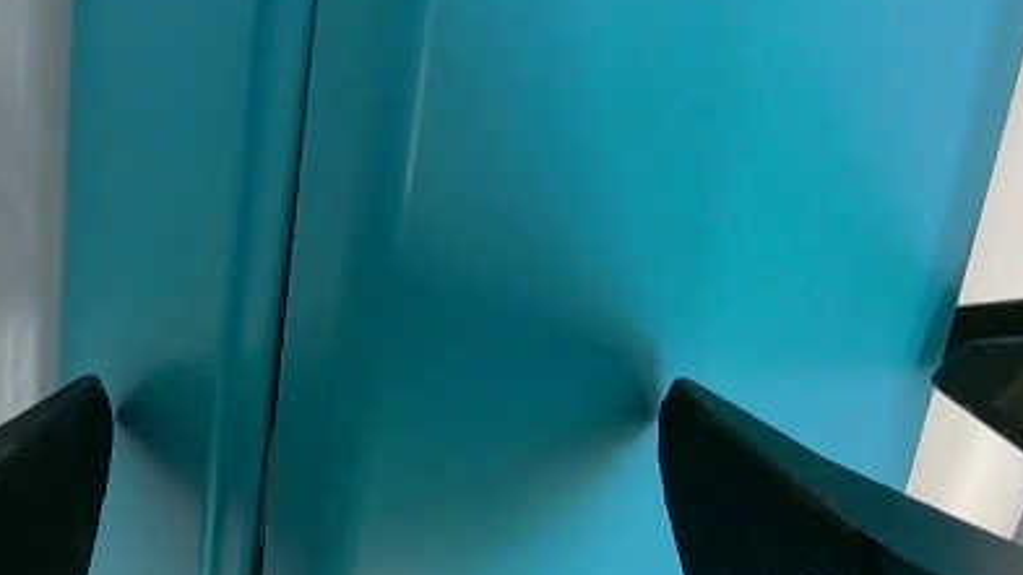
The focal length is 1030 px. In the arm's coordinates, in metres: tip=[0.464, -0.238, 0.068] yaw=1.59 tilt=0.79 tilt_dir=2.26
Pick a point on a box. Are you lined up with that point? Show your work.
Box: pixel (613, 45)
Going straight down, the gripper lands at: (383, 406)
Offset right in the image ≈ 0.016 m
Offset up in the image ≈ 0.055 m
Image right, in the arm's axes = (cos(yaw), sin(yaw)) = (cos(1.59), sin(1.59)) = (-0.019, 1.000)
Image up, in the arm's axes = (-sin(yaw), cos(yaw)) = (-1.000, -0.019)
Move = offset right · image right + offset up · image up = 0.016 · (-0.019, 1.000) + 0.055 · (-1.000, -0.019) = (-0.055, 0.015) m
New position = tip + move = (0.464, -0.238) + (-0.055, 0.015) = (0.409, -0.223) m
Length of the move = √((-0.055)² + 0.015²) = 0.057 m
Lined up (within 0.02 m)? 0.057 ≥ 0.02, so no
